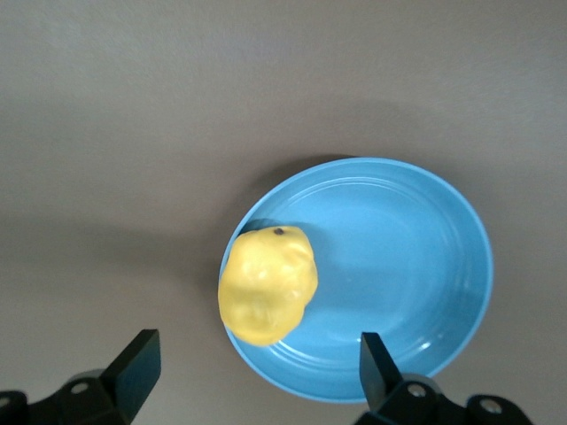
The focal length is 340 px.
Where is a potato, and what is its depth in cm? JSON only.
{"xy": [268, 285], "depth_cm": 20.0}
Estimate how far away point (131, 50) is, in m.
0.207
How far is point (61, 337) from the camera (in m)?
0.262
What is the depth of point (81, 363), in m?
0.269
